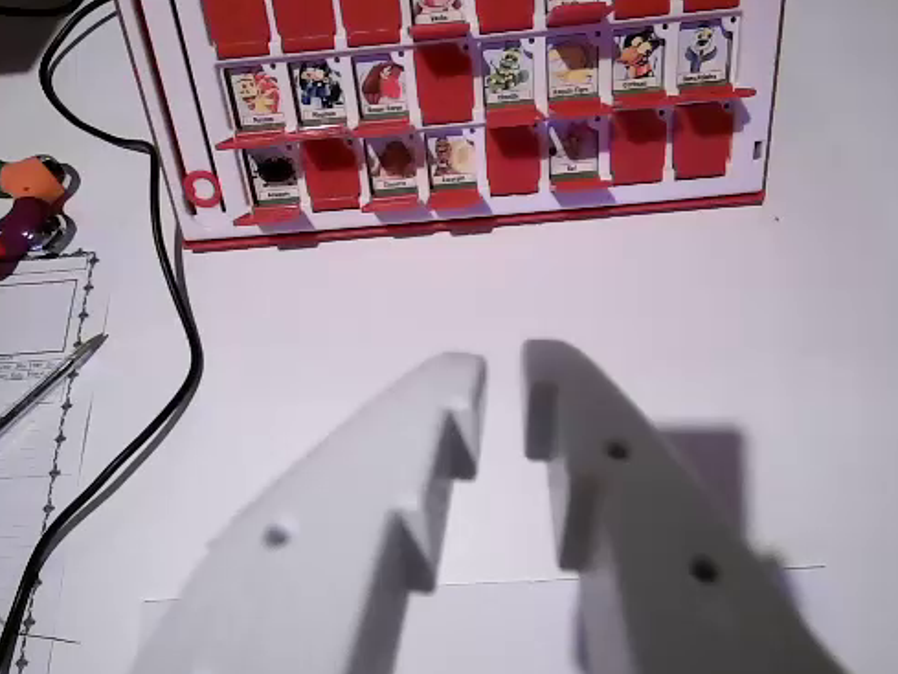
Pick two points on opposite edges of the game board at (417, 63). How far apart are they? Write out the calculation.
Physical size ≈ 30.6 cm
Edges: (133, 63), (775, 63)
Apparent size = 775 − 133 = 642 px
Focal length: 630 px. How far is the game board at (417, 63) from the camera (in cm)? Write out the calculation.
Distance = focal length × physical size / apparent size = 630 × 30.6 / 642 = 30.0 cm
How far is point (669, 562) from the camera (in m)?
0.061
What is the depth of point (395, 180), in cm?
33.4
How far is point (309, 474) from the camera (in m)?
0.073
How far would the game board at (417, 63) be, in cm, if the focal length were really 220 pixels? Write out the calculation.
Distance = focal length × physical size / apparent size = 220 × 30.6 / 642 = 10.5 cm
